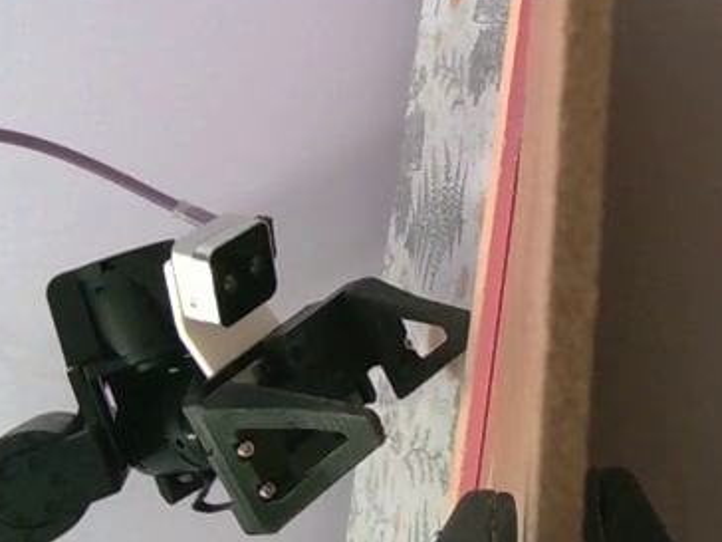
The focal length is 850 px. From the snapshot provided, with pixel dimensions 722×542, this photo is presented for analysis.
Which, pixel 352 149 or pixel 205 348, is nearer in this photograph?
pixel 205 348

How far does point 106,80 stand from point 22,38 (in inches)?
2.59

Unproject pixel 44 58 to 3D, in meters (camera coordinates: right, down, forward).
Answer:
(-0.241, -0.166, 0.707)

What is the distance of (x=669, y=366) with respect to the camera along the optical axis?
0.696 feet

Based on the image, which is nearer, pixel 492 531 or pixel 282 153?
pixel 492 531

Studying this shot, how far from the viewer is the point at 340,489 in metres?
0.793

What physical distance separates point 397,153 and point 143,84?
21.3 centimetres

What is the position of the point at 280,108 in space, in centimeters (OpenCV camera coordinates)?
(-6.4, -13.7, 73.4)

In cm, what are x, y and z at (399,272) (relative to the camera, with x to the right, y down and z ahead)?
(3.1, 0.1, 63.6)

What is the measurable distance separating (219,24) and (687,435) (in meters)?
0.604

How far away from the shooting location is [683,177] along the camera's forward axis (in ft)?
0.709

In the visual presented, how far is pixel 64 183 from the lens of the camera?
2.376ft

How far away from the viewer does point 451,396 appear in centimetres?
45.5

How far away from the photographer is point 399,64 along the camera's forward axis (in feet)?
2.425

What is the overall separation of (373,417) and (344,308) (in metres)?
0.113

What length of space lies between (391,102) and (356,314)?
1.081ft

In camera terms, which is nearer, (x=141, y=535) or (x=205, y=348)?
(x=205, y=348)

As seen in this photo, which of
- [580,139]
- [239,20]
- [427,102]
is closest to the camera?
[580,139]

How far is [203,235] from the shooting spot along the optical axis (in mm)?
415

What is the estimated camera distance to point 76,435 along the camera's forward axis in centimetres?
46.3

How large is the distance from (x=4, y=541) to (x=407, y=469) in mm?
219

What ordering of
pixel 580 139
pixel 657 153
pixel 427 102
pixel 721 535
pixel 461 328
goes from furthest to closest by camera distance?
1. pixel 427 102
2. pixel 461 328
3. pixel 657 153
4. pixel 721 535
5. pixel 580 139

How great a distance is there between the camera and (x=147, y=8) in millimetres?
710
